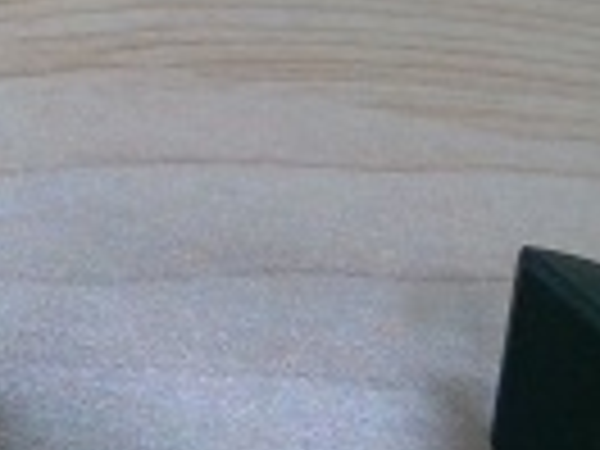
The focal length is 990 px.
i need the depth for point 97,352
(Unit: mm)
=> Point 97,352 sits about 109 millimetres away.
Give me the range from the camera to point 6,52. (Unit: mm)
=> The depth is 131 millimetres.
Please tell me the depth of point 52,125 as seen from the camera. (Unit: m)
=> Point 52,125 sits about 0.125 metres away.
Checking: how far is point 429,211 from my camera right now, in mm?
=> I'd say 126 millimetres.
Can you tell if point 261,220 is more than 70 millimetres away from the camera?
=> yes
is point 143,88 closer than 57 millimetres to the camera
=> no
